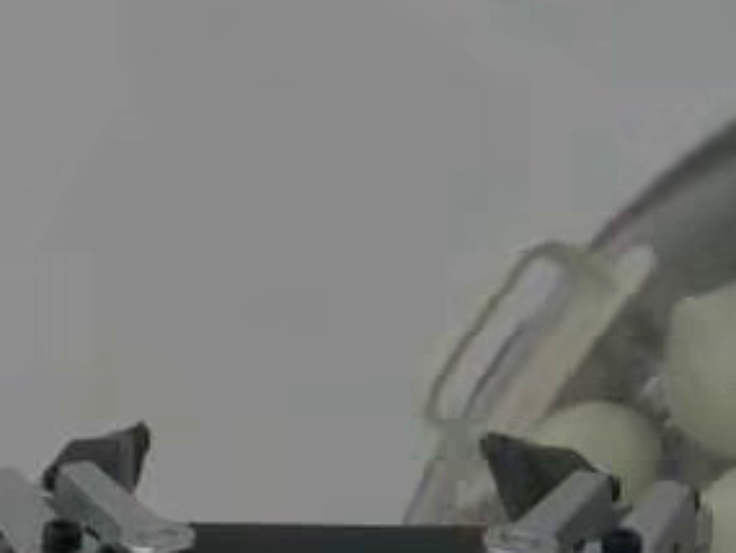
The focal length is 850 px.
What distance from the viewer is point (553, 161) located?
2.144 feet

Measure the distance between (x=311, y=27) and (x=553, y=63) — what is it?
18.2 cm

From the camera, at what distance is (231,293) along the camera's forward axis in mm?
646

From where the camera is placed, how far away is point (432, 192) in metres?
0.66

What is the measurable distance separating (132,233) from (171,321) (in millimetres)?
73

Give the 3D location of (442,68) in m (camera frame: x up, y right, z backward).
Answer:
(0.156, 0.055, -0.639)

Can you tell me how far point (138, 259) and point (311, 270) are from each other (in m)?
0.13

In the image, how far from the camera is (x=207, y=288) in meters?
0.64

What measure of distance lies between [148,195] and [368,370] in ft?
0.70

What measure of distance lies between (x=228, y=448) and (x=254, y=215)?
0.18 m

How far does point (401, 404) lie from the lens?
2.155ft

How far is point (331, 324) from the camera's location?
2.138ft

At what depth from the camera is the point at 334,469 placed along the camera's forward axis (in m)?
0.65

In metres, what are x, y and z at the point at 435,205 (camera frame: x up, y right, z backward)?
(0.055, 0.050, -0.659)

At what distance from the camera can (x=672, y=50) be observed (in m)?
0.65

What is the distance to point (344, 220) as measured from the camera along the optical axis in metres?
0.65

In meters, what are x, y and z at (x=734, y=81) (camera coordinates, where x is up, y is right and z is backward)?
(0.147, 0.274, -0.660)

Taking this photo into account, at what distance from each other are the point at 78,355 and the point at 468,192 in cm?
32.3
